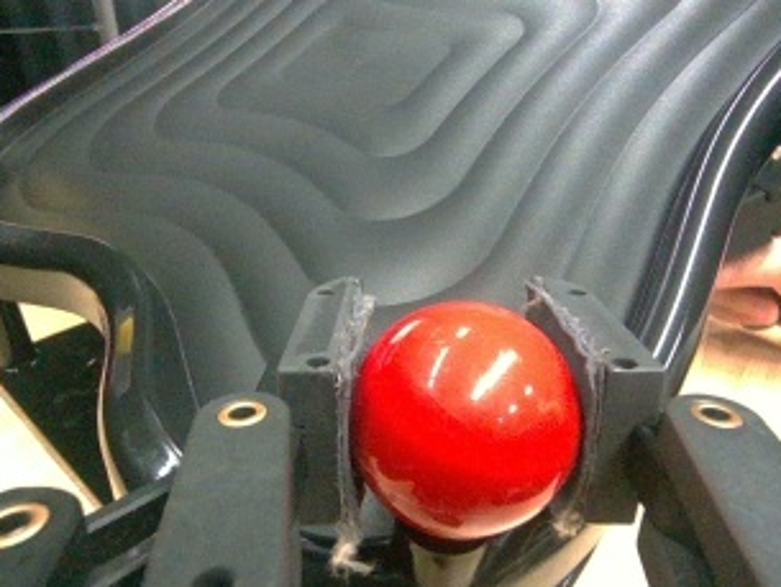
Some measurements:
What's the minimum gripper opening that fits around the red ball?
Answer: Roughly 32 mm
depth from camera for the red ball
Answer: Roughly 73 mm
